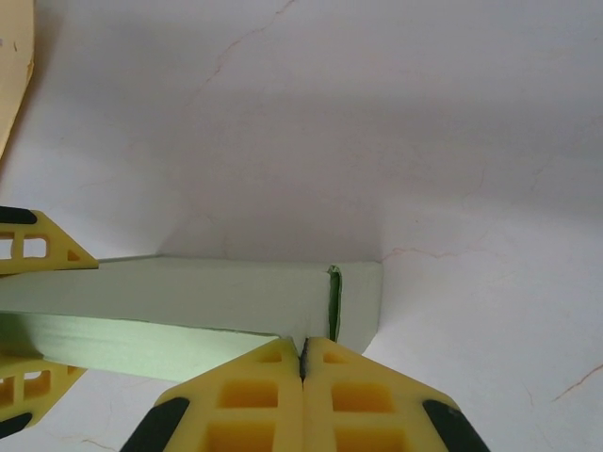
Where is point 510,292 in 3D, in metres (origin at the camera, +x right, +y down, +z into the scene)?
(0.106, 0.033, 0.185)

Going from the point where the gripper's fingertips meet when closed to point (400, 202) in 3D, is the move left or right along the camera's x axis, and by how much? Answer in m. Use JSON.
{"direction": "right", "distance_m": 0.054}

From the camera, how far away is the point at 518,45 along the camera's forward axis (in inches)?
7.34

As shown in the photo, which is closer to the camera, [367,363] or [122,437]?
[367,363]

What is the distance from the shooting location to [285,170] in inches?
8.90

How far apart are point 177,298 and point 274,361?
53 millimetres

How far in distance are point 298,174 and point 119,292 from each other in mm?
126

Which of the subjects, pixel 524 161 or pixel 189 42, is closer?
pixel 524 161

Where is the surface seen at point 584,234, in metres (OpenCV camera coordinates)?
(0.136, 0.004, 0.175)

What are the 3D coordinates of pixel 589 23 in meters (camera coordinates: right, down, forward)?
(0.139, -0.098, 0.177)

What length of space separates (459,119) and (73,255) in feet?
0.658

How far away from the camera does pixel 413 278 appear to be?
200 millimetres

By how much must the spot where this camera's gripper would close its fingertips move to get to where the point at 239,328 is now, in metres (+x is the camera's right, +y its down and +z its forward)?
(-0.017, -0.007, 0.003)

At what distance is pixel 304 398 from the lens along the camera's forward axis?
2.51 inches

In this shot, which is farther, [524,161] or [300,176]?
[300,176]

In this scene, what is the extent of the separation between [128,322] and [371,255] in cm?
13.5

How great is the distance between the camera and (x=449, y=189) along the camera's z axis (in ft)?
0.642

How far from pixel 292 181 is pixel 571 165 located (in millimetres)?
144

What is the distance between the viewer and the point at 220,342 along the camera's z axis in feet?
0.320

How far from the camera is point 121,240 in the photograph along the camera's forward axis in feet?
0.874

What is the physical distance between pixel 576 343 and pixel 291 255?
150mm

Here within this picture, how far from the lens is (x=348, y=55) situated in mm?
215

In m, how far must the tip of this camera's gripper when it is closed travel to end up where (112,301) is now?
0.069

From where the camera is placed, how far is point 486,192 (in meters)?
0.190

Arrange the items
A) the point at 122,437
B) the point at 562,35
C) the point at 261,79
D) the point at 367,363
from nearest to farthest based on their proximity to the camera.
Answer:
the point at 367,363
the point at 562,35
the point at 261,79
the point at 122,437

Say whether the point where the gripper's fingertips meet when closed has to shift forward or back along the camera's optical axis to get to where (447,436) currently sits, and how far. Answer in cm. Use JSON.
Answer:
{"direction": "back", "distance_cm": 4.0}

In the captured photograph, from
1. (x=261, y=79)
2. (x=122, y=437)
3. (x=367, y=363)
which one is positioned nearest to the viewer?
(x=367, y=363)
